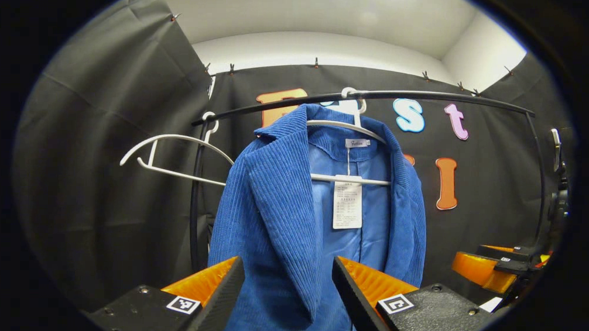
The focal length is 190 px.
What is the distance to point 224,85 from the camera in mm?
1141

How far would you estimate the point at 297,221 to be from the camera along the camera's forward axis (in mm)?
160

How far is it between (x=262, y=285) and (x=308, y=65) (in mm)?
1354

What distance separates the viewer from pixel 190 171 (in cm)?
90.9

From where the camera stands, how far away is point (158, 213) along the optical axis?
0.617 metres

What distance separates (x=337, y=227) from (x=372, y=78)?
1.189 metres

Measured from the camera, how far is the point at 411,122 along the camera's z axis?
90.0cm

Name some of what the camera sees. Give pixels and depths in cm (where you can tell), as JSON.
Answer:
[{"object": "empty white hanger", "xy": [174, 157]}, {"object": "black rail", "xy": [414, 97], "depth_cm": 29.6}, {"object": "blue corduroy jacket", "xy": [280, 219], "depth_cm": 15.5}]

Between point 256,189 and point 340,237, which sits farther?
point 340,237

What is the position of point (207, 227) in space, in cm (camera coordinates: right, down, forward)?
(-47.0, 37.8, 88.3)

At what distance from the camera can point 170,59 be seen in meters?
0.582

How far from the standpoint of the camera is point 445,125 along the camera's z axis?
0.874 metres

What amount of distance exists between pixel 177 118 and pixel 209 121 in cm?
50.3

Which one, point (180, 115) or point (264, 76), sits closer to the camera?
point (180, 115)

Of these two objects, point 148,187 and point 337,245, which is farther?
point 148,187

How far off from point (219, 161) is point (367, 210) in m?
0.880

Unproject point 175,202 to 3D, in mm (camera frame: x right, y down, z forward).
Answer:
(-574, 197, 760)

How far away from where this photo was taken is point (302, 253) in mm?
151
